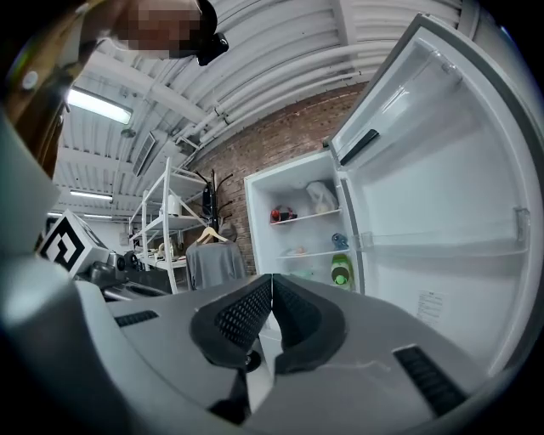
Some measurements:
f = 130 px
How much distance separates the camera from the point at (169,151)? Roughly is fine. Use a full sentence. From where the picture was taken, the point at (169,151) is about 59 inches away.
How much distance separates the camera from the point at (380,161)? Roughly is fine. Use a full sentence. From where the picture was taken, the point at (380,161) is about 9 inches away.
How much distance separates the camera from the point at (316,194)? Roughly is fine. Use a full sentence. From where the picture was taken, the point at (316,194) is about 29 inches away.
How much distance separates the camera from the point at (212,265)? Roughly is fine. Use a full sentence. From where the picture was taken, the point at (212,265) is about 32 inches away.
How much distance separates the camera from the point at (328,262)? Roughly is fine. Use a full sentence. From where the picture was taken, the point at (328,262) is about 33 inches away.
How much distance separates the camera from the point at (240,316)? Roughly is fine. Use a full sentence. From where the picture was taken, the point at (240,316) is about 3 inches away.
